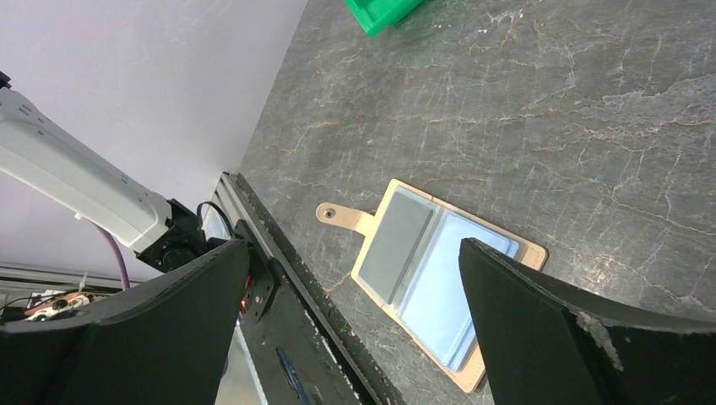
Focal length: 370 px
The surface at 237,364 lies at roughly forty-nine centimetres from the camera.
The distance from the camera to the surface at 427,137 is thirty-three centimetres.
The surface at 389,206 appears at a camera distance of thirty-three centimetres.
